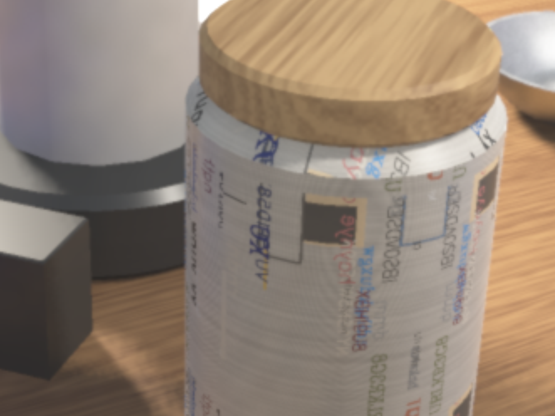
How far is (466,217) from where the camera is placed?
334mm

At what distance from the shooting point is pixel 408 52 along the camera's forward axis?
329 mm

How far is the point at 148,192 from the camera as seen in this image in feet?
1.637

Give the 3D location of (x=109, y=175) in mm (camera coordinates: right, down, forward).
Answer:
(-60, -12, 508)

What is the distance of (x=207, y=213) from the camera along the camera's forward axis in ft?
1.119

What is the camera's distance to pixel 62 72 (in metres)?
0.498

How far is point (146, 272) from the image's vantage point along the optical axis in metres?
0.512

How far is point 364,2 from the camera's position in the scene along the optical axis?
14.07 inches

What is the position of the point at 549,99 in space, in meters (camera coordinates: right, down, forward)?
(0.120, -0.048, 0.605)

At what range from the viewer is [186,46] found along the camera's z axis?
51.6 centimetres

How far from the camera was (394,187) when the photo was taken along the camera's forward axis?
1.041ft
